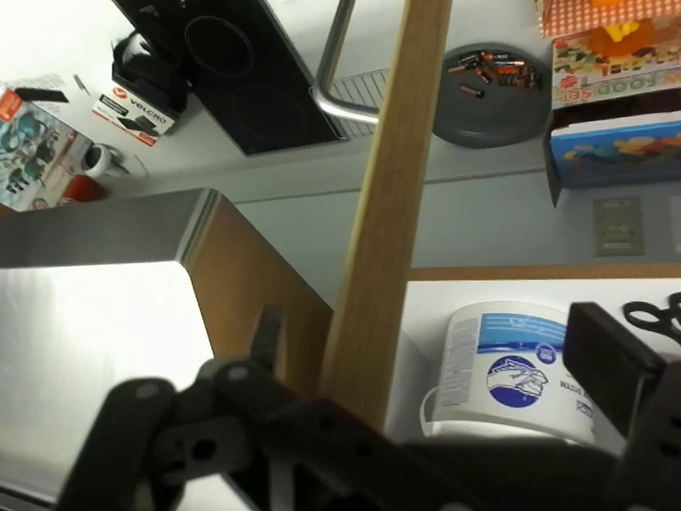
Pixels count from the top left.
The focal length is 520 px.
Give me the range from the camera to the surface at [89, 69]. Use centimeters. It's roughly 112.1 cm from the lens.
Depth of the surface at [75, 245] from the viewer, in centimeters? 45.6 cm or so.
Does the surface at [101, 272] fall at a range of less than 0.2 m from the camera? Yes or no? no
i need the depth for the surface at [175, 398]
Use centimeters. 10.8 cm, roughly.
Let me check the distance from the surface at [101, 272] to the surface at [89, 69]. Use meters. ~0.880 m
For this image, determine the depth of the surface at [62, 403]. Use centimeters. 58.9 cm, roughly.
